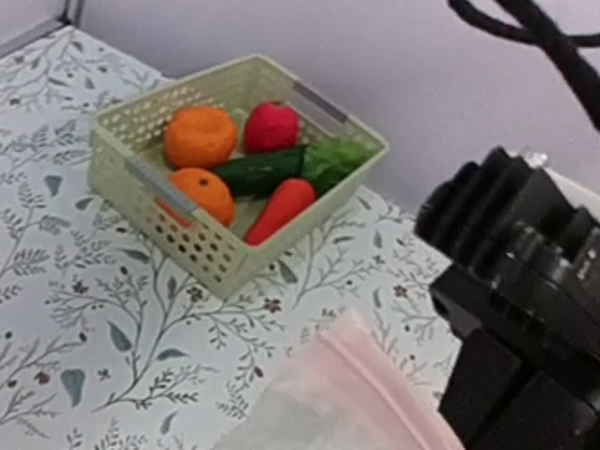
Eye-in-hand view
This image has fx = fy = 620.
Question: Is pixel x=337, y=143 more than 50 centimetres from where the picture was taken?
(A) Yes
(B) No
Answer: (A) Yes

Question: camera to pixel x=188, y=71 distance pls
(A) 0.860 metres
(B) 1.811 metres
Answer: (A) 0.860 metres

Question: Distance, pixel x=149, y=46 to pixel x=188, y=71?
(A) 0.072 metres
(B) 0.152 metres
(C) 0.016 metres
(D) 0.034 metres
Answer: (A) 0.072 metres

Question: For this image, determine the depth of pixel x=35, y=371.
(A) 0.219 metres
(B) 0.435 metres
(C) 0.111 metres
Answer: (B) 0.435 metres

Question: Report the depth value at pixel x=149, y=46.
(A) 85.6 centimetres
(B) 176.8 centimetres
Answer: (A) 85.6 centimetres

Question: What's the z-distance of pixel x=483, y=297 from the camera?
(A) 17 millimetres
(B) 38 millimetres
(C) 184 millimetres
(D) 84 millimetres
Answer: (C) 184 millimetres

